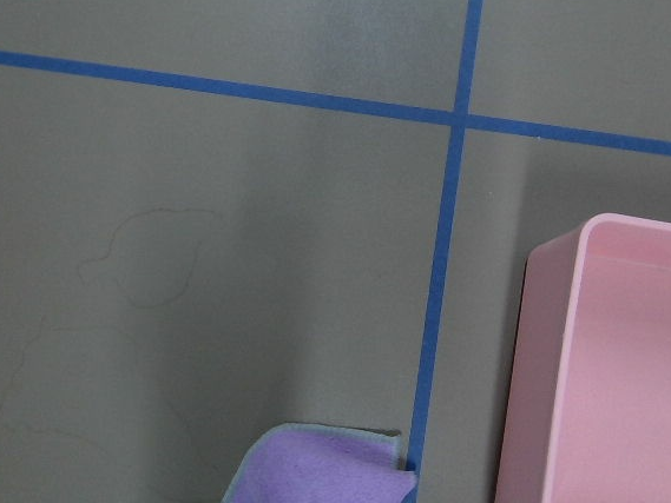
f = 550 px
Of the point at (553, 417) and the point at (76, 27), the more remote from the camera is the point at (76, 27).
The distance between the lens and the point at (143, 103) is thirty-nine centimetres.
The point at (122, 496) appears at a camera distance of thirty-seven centimetres.
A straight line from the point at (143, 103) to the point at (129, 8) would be seven centimetres long.
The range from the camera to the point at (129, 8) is thirty-nine centimetres.
